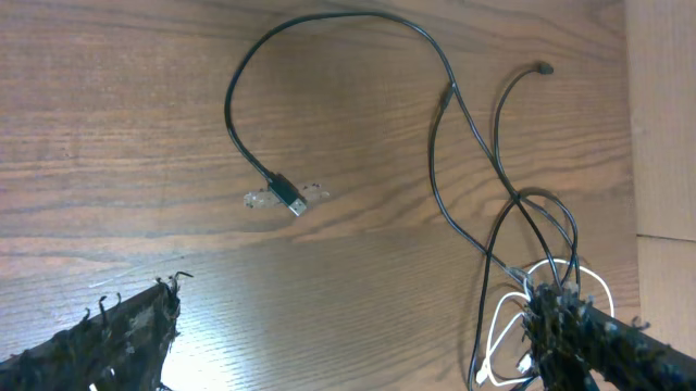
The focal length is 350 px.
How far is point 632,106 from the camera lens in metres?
0.51

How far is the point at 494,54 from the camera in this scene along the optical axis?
1.390 ft

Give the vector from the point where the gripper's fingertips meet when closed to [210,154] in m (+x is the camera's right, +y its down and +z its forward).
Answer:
(-0.120, -0.070, 0.221)

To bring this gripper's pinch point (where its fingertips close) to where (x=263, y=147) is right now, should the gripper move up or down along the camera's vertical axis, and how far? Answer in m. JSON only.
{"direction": "up", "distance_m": 0.079}

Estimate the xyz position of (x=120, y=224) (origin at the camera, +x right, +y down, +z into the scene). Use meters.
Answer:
(-0.187, 0.026, 0.292)

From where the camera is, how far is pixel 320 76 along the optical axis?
35.0cm

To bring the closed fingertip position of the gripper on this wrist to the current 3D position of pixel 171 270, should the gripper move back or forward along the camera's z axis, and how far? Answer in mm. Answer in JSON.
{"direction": "forward", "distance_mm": 210}

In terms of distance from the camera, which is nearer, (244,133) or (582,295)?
(244,133)

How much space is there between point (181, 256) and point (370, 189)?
0.624ft

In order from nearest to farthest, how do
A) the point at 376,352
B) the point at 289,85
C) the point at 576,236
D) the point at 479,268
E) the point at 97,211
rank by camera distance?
the point at 97,211 < the point at 289,85 < the point at 376,352 < the point at 479,268 < the point at 576,236

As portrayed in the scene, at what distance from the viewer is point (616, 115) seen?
1.636 feet

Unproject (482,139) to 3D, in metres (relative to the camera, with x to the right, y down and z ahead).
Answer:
(0.164, -0.064, 0.418)

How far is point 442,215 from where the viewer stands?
0.40 m

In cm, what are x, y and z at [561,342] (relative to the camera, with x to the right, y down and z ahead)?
(5.0, 3.4, 8.1)

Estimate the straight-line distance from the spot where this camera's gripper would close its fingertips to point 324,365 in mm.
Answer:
293

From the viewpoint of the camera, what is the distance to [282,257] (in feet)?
1.11

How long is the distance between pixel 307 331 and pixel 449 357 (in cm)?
17.5

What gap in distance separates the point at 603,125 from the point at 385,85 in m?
0.34

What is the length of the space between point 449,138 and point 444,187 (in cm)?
5.6

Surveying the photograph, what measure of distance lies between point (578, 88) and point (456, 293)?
325mm

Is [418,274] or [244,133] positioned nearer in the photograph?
[244,133]

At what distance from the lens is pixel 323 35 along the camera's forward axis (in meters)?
0.35

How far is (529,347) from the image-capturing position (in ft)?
1.46

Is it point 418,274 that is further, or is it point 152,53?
point 418,274

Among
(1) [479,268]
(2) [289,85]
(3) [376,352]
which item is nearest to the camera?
(2) [289,85]

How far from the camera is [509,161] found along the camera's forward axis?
1.418 feet

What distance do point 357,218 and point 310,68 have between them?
157 millimetres
